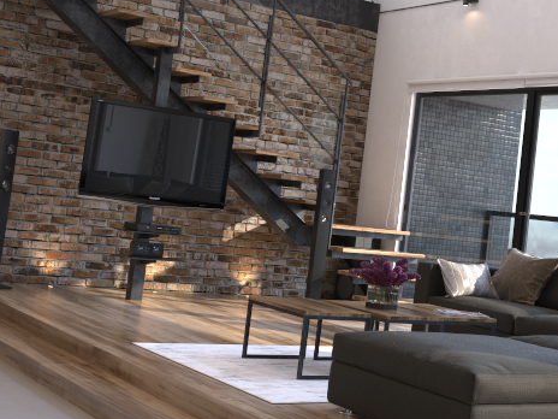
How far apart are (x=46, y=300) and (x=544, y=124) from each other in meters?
4.05

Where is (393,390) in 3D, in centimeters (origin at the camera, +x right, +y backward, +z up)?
(47, -442, -74)

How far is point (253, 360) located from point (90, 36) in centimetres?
365

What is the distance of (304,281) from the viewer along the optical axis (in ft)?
33.7

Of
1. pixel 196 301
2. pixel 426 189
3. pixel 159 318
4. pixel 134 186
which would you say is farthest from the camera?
pixel 426 189

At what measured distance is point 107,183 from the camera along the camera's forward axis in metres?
8.27

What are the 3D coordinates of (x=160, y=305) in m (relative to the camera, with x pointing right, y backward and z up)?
(-0.90, -8.42, -0.73)

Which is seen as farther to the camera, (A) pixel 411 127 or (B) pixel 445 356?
(A) pixel 411 127

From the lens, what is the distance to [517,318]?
666cm

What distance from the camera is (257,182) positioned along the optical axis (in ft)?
30.9

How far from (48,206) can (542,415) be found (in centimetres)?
572

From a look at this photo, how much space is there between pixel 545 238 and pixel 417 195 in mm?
1733

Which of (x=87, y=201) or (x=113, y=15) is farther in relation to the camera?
(x=87, y=201)

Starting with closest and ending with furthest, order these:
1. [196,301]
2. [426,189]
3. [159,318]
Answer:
[159,318] < [196,301] < [426,189]

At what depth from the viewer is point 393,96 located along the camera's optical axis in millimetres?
10157

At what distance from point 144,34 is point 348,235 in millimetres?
2492

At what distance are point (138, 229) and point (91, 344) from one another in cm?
224

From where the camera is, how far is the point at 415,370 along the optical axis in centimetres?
430

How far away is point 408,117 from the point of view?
993 cm

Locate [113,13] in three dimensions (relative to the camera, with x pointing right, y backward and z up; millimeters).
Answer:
(-1278, -8401, 1522)

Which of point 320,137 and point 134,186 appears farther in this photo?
point 320,137

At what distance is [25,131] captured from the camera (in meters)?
8.89

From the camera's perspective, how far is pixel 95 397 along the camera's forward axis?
522 cm
